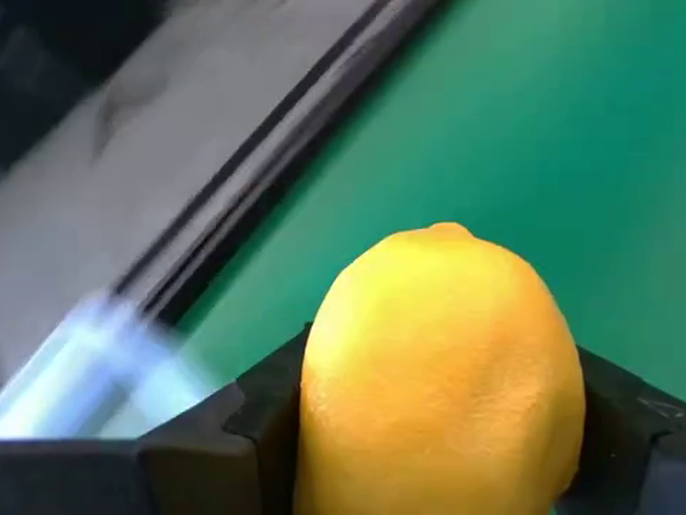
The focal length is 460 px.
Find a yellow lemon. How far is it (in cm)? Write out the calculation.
Pixel: (440, 374)
Edges: (302, 369), (580, 369)
Size in the image = 580 − 302 = 278 px
Real size ≈ 4.5 cm
Depth = focal length × real size / size in the image = 460 × 4.5 / 278 = 7.4 cm
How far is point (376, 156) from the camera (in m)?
0.31
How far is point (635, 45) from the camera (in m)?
0.28
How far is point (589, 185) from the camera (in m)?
0.25
